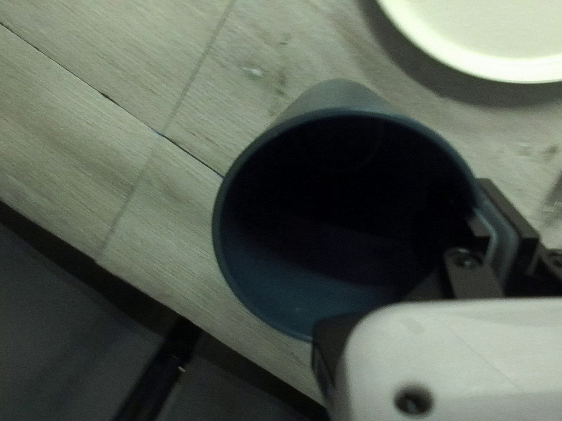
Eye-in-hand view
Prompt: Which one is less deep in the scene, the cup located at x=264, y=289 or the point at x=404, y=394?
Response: the point at x=404, y=394

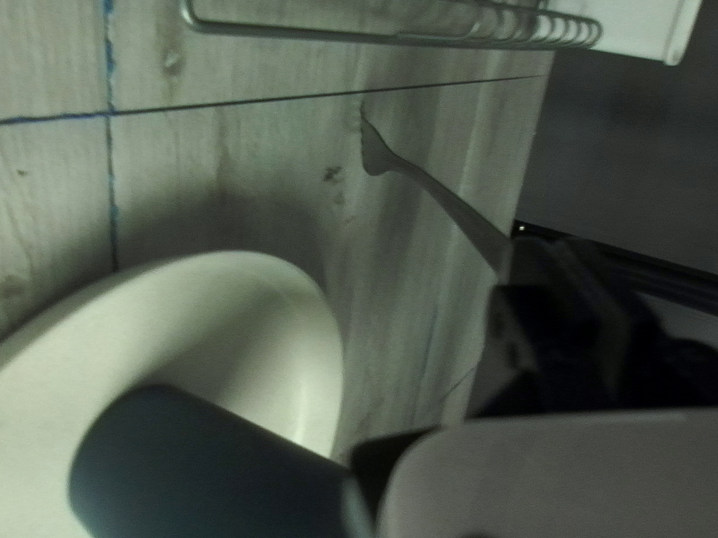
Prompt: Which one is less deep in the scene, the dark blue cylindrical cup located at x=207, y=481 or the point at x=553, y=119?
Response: the dark blue cylindrical cup located at x=207, y=481

